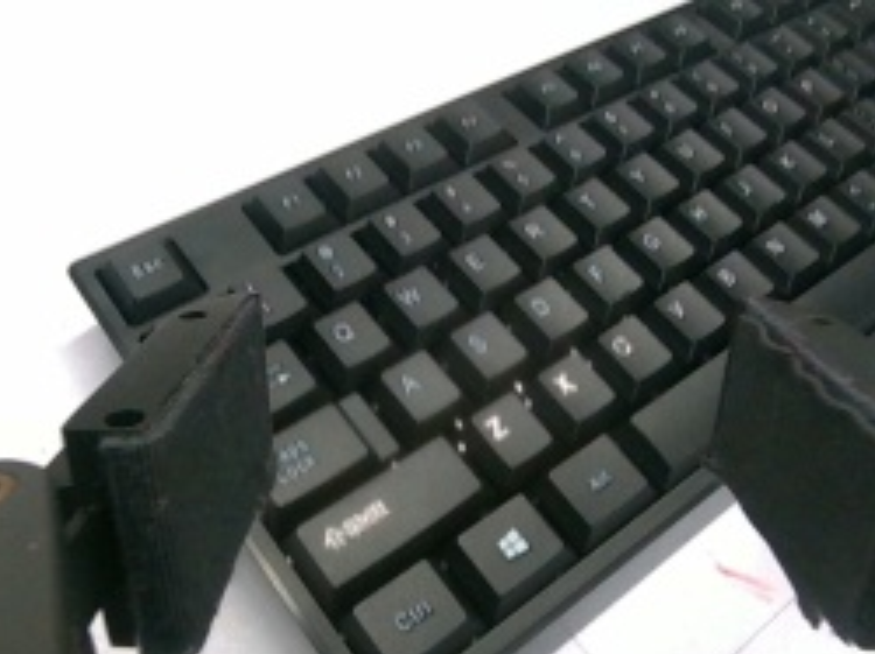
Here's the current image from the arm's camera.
> Estimate the physical length of the corner keys at (418,508) from the picture. A rough figure will do. Reply in plain English.
Around 0.04m, longest side.
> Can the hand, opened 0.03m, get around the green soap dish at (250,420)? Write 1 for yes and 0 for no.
I can't find the green soap dish in this picture.
